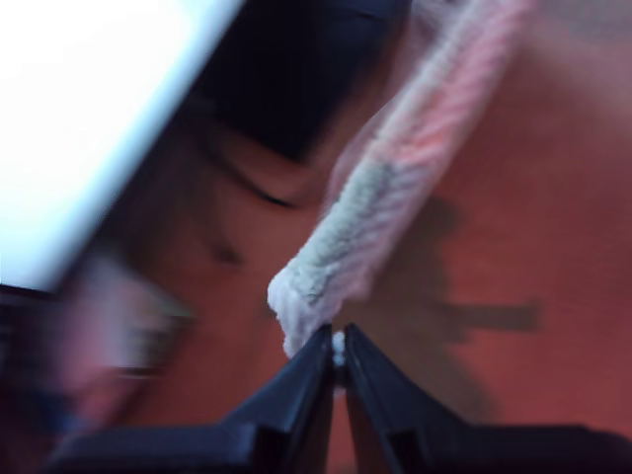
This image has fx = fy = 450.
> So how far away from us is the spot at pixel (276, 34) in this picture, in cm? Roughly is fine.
44cm
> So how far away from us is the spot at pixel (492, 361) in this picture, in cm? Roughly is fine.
30cm
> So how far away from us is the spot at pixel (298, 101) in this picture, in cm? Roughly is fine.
41cm
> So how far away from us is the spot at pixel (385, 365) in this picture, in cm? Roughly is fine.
10cm
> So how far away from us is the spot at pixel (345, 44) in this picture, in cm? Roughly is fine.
41cm
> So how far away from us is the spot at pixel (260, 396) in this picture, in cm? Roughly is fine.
9cm
